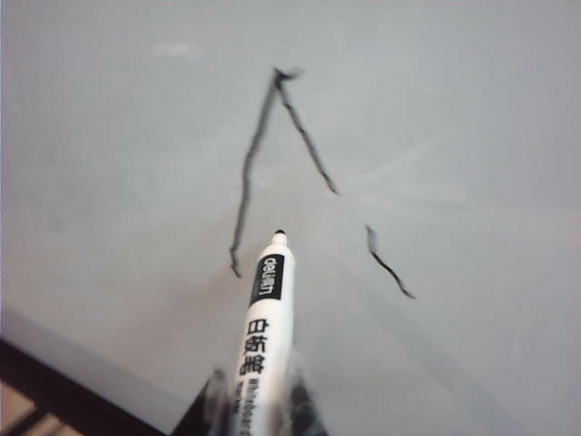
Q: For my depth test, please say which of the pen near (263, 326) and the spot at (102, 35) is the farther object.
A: The spot at (102, 35)
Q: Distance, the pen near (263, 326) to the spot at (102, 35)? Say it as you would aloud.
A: Seven inches
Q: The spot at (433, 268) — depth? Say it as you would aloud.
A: Seven inches
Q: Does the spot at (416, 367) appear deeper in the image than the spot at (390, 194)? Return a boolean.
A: True
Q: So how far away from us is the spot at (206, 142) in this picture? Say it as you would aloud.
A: Eight inches
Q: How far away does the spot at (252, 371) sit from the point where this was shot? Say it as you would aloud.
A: Four inches
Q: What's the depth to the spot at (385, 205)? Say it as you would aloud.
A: Seven inches
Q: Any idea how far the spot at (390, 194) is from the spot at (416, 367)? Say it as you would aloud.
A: Three inches
